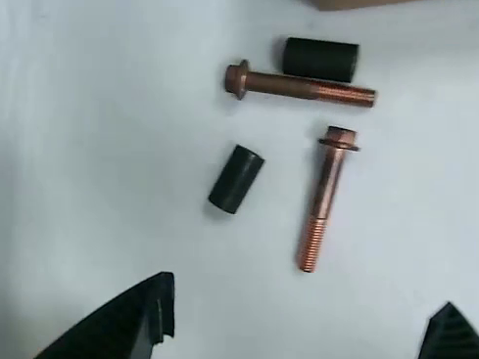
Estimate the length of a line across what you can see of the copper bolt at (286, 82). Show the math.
True size ≈ 6.7 cm
Edges: (224, 78), (361, 87)
Size in the image = √((361 − 224)² + (87 − 78)²) = 137 px
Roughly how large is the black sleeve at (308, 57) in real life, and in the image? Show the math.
True size ≈ 3.5 cm
Edges: (282, 54), (356, 64)
Size in the image = √((356 − 282)² + (64 − 54)²) = 75 px
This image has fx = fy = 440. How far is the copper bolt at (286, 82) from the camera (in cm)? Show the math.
Depth = focal length × true size / size in the image = 440 × 6.7 / 137 = 21.5 cm
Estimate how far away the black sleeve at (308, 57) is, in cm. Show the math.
Depth = focal length × true size / size in the image = 440 × 3.5 / 75 = 20.5 cm
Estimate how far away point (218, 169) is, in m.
0.247
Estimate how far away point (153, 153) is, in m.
0.262
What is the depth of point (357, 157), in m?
0.220
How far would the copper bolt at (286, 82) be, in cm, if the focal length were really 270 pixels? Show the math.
Depth = focal length × true size / size in the image = 270 × 6.7 / 137 = 13.2 cm
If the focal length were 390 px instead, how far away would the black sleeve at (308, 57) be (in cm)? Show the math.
Depth = focal length × true size / size in the image = 390 × 3.5 / 75 = 18.2 cm
